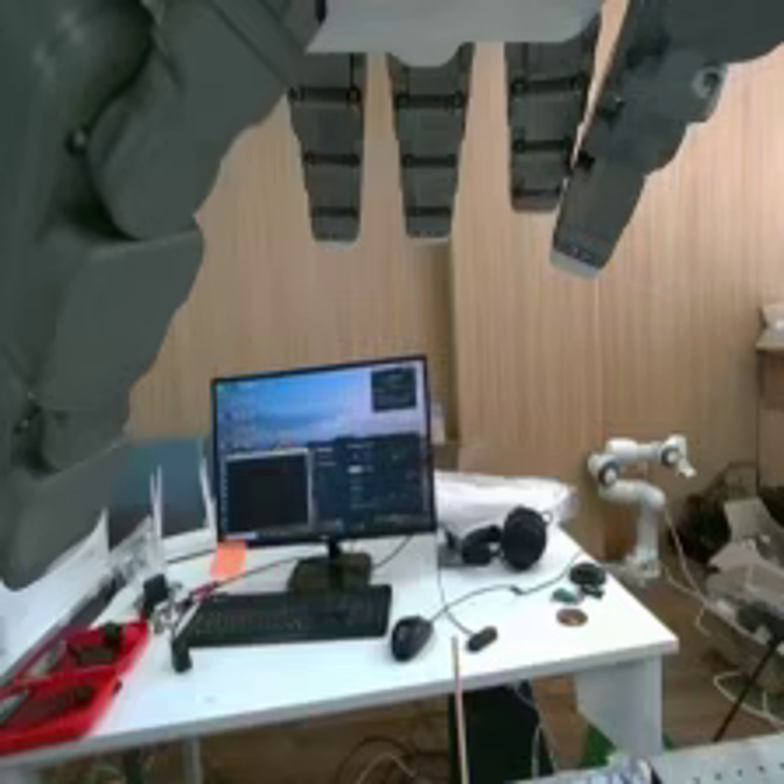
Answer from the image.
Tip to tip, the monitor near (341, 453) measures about 53.9 centimeters.
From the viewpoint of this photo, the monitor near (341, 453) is 119.0 centimeters away.
